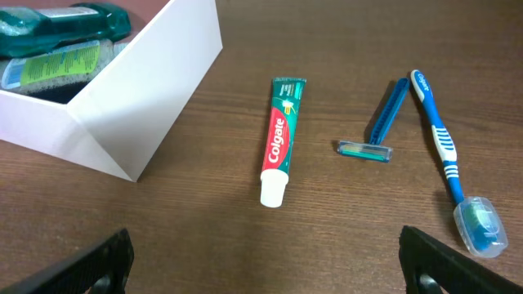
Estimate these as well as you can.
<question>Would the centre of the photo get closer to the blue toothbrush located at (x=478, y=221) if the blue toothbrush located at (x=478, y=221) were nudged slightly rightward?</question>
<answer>no</answer>
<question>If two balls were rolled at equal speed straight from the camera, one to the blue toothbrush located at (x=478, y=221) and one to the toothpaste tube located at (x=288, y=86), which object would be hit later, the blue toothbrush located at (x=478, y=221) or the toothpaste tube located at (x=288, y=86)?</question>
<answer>the toothpaste tube</answer>
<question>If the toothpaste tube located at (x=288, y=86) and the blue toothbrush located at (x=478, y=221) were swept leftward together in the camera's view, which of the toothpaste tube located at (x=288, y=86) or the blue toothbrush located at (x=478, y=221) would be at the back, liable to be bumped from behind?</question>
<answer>the blue toothbrush</answer>
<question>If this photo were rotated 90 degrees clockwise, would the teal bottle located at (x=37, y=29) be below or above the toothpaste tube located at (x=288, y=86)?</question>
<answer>above</answer>
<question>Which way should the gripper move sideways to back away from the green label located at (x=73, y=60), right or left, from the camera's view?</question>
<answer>right</answer>
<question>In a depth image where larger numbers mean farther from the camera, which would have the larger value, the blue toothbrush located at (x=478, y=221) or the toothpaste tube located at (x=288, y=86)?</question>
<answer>the toothpaste tube</answer>
